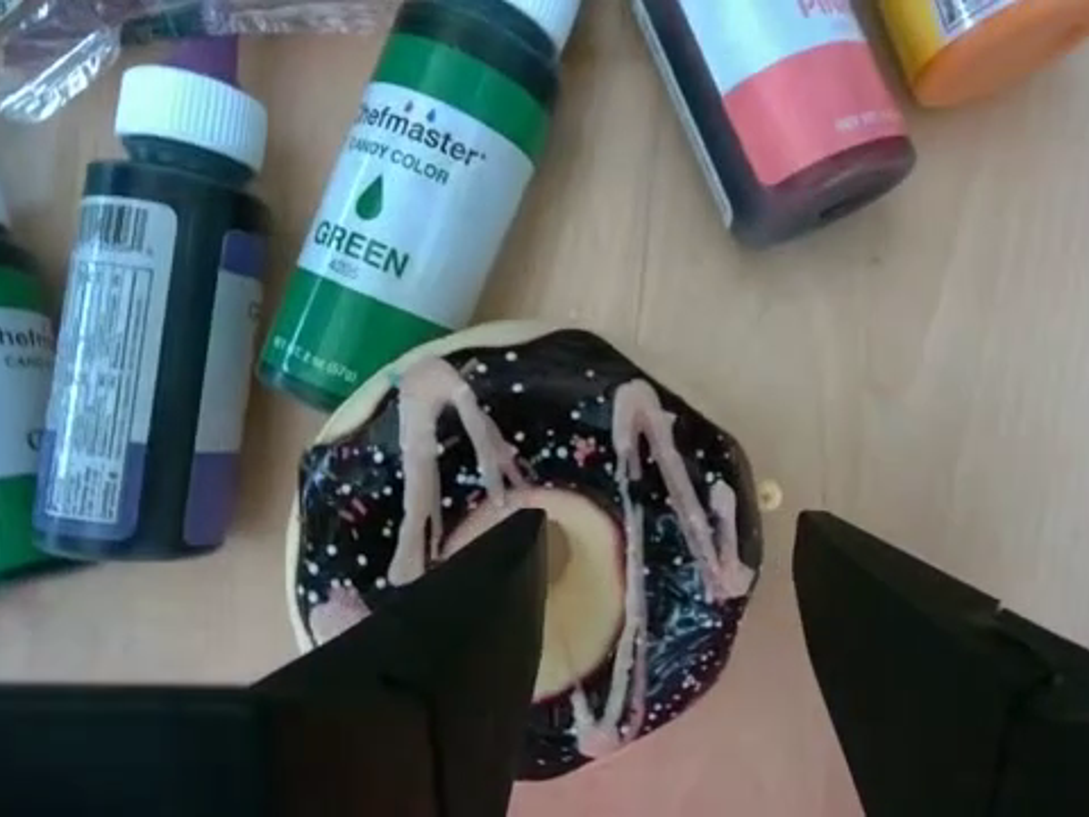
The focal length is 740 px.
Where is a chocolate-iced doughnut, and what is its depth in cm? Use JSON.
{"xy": [516, 418], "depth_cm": 10.8}
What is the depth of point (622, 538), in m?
0.111
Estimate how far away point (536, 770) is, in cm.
11.7
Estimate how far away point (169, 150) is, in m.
0.143
